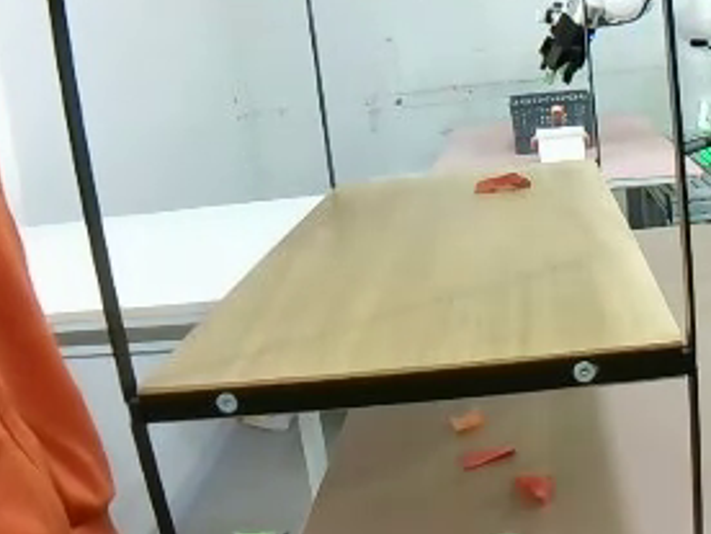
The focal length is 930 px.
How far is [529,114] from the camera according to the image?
7.161 feet

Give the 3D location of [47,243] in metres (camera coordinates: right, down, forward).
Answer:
(-0.540, -0.039, 1.578)

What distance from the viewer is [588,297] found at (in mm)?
362

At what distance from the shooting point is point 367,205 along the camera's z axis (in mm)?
611

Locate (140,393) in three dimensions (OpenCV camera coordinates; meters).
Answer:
(-0.080, 0.046, 0.336)

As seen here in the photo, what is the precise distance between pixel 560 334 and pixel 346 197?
1.108 feet

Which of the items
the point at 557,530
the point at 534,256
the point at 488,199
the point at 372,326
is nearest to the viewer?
the point at 372,326

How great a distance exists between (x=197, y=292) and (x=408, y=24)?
2.591 meters

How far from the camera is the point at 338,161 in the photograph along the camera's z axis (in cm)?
363.5

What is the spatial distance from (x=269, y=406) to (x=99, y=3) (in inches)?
91.49

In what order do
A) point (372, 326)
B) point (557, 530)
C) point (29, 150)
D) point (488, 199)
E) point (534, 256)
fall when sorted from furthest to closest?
1. point (29, 150)
2. point (488, 199)
3. point (557, 530)
4. point (534, 256)
5. point (372, 326)

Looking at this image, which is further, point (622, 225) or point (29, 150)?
point (29, 150)

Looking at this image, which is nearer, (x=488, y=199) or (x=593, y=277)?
(x=593, y=277)

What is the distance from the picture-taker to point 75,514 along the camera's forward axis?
59.9 centimetres

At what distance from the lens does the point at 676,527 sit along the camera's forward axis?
1.544 ft

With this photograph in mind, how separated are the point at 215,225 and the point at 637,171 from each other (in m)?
0.941

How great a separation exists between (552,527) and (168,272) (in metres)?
0.815

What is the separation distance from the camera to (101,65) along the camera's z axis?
2.418m

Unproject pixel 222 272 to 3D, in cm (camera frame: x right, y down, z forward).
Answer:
(-16.9, 0.7, 117.5)

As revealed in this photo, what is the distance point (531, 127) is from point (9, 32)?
1225 mm

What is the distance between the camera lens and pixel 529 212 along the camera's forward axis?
52.2 cm

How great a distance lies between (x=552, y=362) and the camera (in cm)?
30.9

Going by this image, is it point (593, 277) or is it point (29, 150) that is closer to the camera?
point (593, 277)
